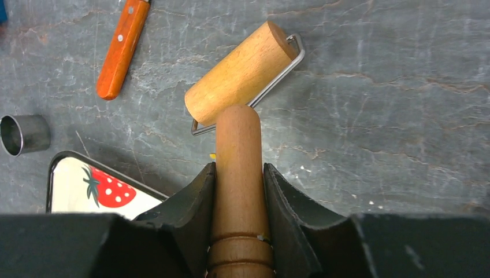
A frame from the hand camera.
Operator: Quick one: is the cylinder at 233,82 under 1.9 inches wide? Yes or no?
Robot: Yes.
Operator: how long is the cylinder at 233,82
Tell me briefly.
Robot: It's about 3.6 inches long.
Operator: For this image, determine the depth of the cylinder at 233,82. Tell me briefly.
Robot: The cylinder at 233,82 sits about 7.1 inches away.
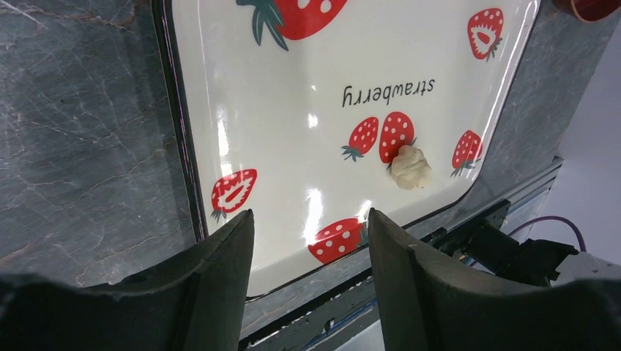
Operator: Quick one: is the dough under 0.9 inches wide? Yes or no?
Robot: No.
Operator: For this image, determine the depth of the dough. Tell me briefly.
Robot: The dough sits about 11.6 inches away.
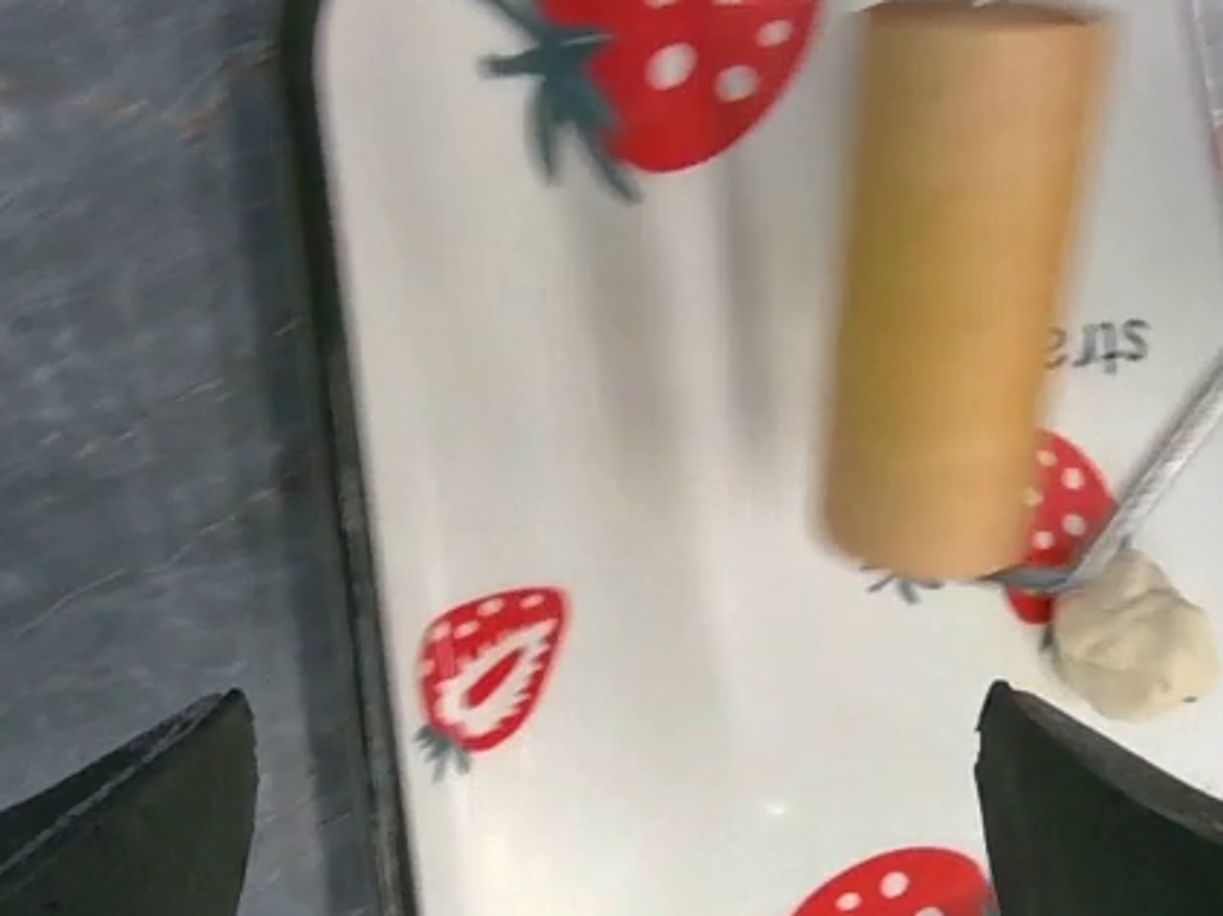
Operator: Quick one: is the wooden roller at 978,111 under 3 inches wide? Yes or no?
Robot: Yes.
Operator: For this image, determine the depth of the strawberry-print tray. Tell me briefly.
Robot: The strawberry-print tray sits about 11.1 inches away.
